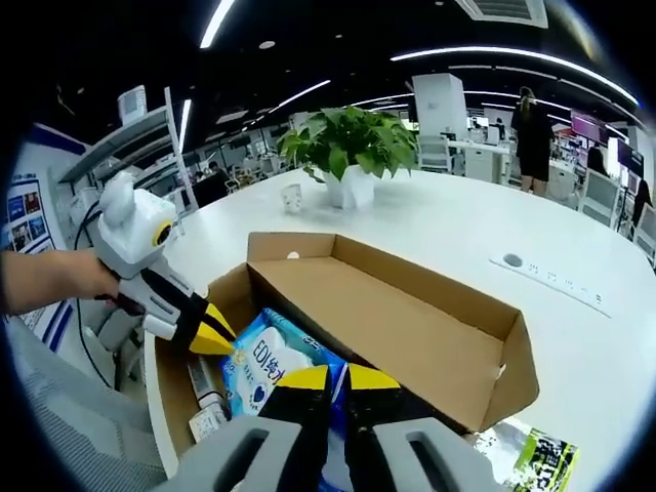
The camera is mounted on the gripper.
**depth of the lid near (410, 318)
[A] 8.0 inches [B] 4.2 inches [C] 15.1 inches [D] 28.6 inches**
A

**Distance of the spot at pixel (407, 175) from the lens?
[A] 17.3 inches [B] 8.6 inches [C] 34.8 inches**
C

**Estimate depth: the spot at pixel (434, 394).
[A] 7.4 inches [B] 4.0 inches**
B

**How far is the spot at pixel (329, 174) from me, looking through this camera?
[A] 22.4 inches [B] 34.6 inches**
A

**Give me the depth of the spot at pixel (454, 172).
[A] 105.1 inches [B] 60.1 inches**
A

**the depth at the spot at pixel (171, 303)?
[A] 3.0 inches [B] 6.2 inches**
B

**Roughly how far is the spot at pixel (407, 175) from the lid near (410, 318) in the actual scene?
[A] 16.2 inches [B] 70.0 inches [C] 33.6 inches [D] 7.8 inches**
C

